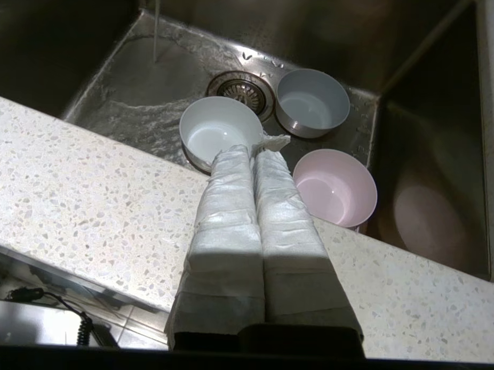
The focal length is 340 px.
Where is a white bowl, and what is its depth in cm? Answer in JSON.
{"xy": [220, 125], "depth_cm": 54.8}
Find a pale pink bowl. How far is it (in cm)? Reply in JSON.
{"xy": [332, 177], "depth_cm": 55.1}
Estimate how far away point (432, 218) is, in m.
0.37
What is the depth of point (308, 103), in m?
0.61
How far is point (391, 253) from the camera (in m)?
0.24
